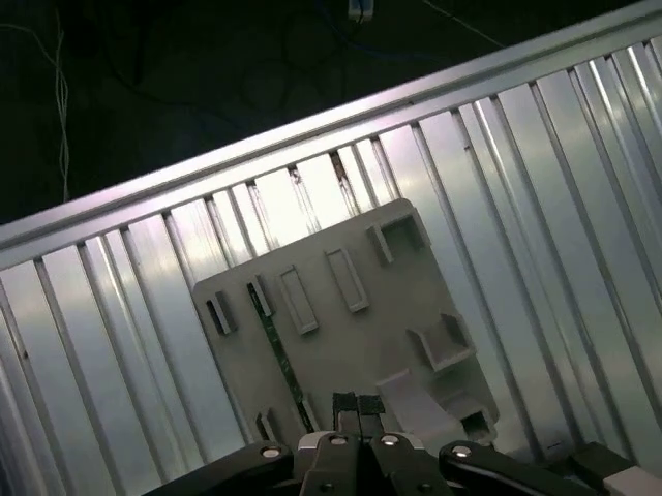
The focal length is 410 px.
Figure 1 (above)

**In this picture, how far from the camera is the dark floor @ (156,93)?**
Somewhere near 1.176 metres.

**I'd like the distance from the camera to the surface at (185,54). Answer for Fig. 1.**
Somewhere near 1.182 metres.

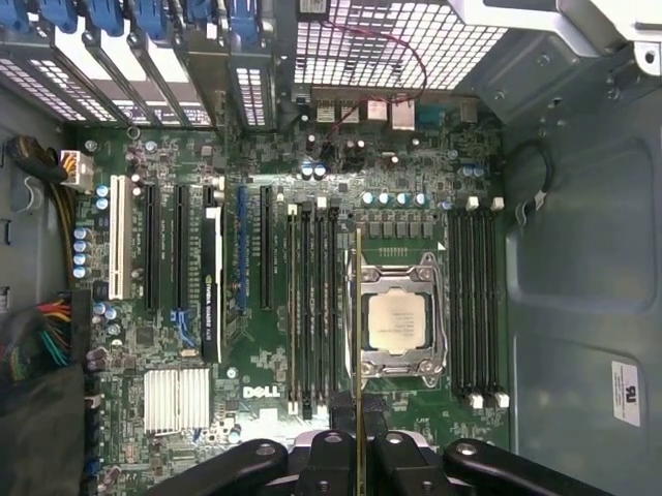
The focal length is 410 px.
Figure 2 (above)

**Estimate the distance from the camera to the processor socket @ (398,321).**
It's about 0.305 metres away.

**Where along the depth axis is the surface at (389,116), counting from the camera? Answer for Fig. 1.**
Roughly 0.373 metres from the viewpoint.

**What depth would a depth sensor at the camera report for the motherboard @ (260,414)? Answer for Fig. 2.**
The motherboard @ (260,414) sits about 0.298 metres away.

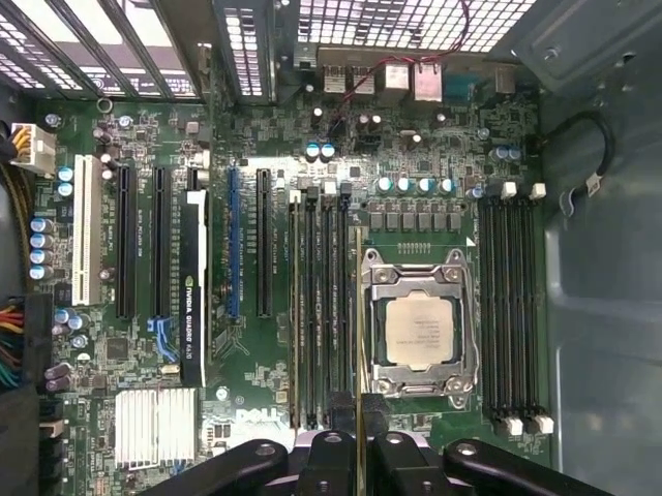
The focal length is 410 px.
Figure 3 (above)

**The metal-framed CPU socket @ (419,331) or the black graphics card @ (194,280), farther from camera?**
The farther one is the metal-framed CPU socket.

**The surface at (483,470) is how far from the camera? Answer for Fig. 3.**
About 0.101 metres.

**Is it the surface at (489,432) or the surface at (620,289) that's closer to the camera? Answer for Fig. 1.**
The surface at (489,432) is closer.

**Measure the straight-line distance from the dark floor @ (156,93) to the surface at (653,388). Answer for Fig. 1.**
Somewhere around 1.275 metres.

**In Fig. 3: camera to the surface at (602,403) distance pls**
Roughly 0.228 metres from the viewpoint.

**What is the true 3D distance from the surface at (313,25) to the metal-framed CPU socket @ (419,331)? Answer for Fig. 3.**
Best guess: 0.183 metres.

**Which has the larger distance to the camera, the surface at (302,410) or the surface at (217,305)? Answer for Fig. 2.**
The surface at (302,410) is farther.

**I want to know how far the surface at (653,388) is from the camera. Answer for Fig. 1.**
I'd estimate 0.372 metres.

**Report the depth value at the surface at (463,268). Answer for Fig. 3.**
About 0.265 metres.

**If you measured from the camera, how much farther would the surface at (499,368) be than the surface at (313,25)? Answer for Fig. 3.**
Approximately 0.058 metres.

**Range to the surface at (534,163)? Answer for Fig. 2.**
0.288 metres or so.

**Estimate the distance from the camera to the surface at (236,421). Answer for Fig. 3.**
I'd estimate 0.248 metres.

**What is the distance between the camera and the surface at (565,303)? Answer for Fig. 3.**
Maybe 0.261 metres.

